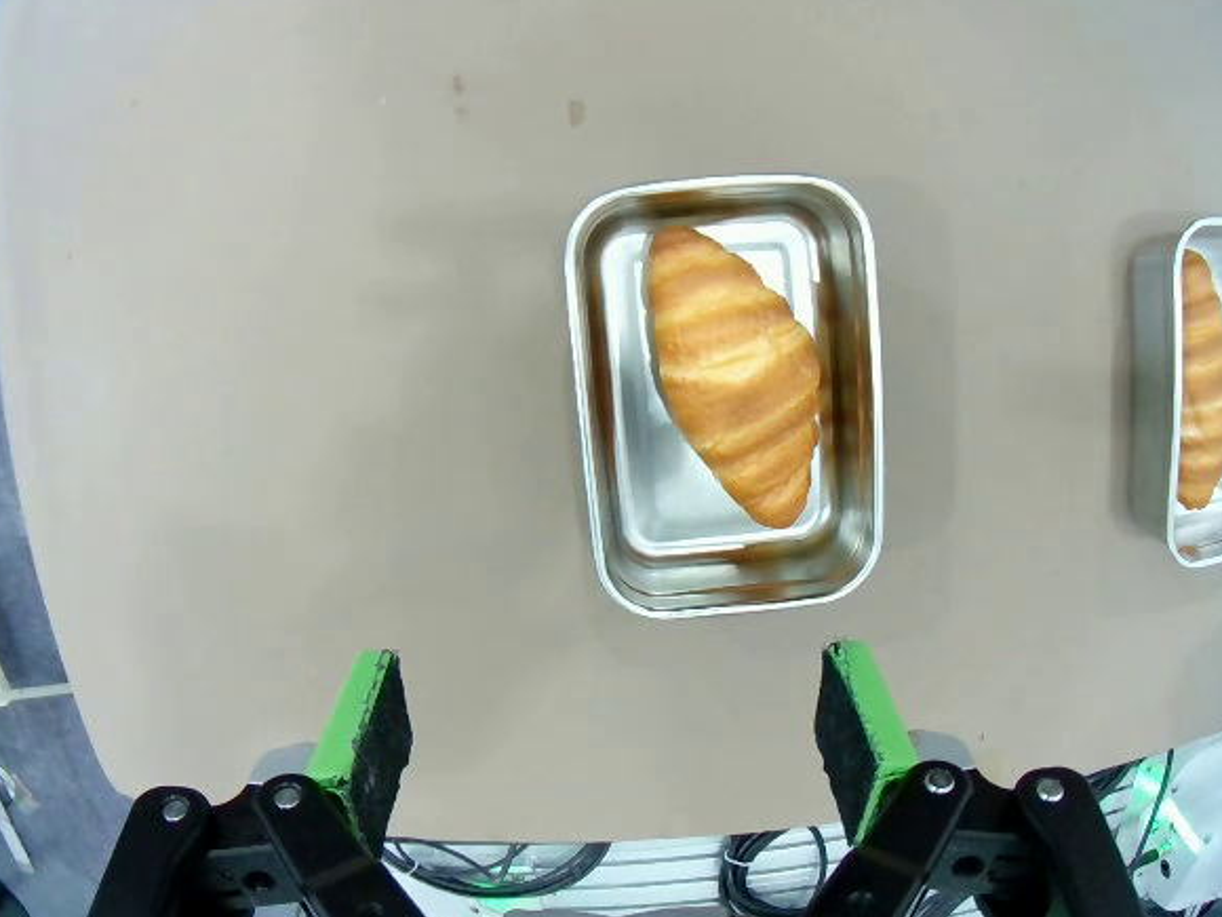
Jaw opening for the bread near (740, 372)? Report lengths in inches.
3 inches.
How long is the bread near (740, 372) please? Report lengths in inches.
5 inches.
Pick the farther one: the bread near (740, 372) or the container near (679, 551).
The container.
